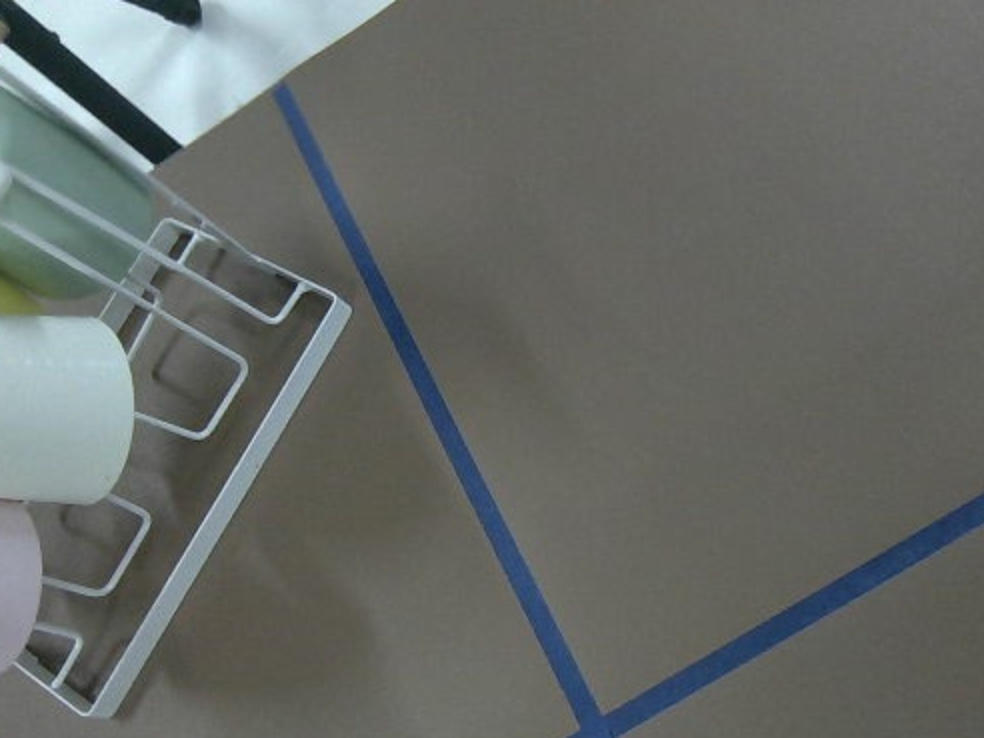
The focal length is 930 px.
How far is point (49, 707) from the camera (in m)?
0.45
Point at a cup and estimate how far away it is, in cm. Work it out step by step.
Pixel: (55, 411)
Edges: (53, 317), (53, 501)
Size in pixels = 501 − 317 = 184 px
True size ≈ 7.0 cm
Distance = focal length × true size ÷ size in pixels = 930 × 7.0 ÷ 184 = 35.4 cm
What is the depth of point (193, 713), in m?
0.42
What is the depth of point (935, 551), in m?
0.35
